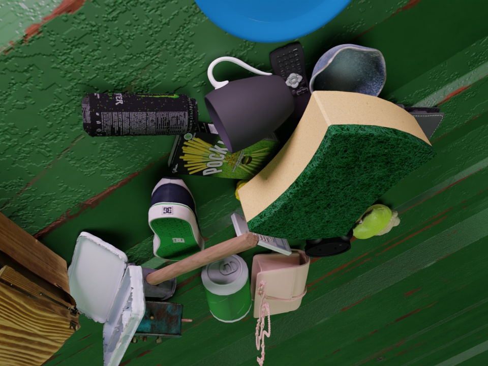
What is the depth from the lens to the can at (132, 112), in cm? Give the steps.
Opposite edges: (82, 114), (198, 114)
Real size across the view ≈ 14.5 cm
Size in pixels = 198 − 82 = 116 px
Focal length ≈ 470 px
Depth = focal length × real size ÷ size in pixels = 470 × 14.5 ÷ 116 = 58.8 cm
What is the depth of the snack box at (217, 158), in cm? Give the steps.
Opposite edges: (172, 146), (270, 154)
Real size across the view ≈ 14.6 cm
Size in pixels = √((270 − 172)² + (154 − 146)²) = 98 px
Depth = focal length × real size ÷ size in pixels = 470 × 14.6 ÷ 98 = 70.0 cm
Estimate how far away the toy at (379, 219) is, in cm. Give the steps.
Opposite edges: (356, 238), (394, 210)
Real size across the view ≈ 9.4 cm
Size in pixels = √((394 − 356)² + (238 − 210)²) = 47 px
Depth = focal length × real size ÷ size in pixels = 470 × 9.4 ÷ 47 = 94.0 cm
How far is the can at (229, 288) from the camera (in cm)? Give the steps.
Opposite edges: (231, 255), (231, 323)
Real size across the view ≈ 13.2 cm
Size in pixels = 323 − 255 = 68 px
Depth = focal length × real size ÷ size in pixels = 470 × 13.2 ÷ 68 = 91.2 cm
